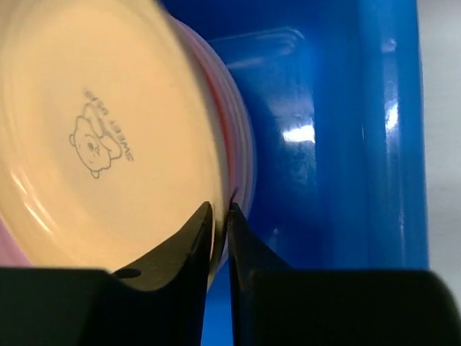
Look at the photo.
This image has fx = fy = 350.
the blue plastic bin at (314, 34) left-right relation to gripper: right
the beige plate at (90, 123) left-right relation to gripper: left
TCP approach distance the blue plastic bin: 0.132 meters
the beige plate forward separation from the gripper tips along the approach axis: 0.048 meters
